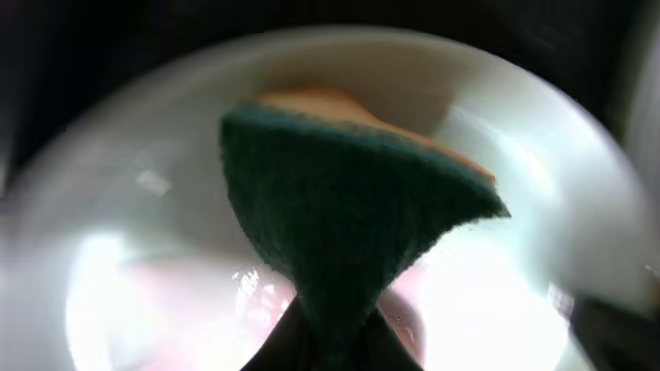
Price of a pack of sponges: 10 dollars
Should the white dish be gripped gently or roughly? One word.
Gently

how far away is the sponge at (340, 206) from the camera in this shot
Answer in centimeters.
7.0 centimeters

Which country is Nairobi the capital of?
Nairobi is the capital of Kenya.

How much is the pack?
10 dollars

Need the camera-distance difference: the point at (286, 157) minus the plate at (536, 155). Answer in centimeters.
-2.9 centimeters

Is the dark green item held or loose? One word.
Held

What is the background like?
The background around the white dish is dark and blurry.

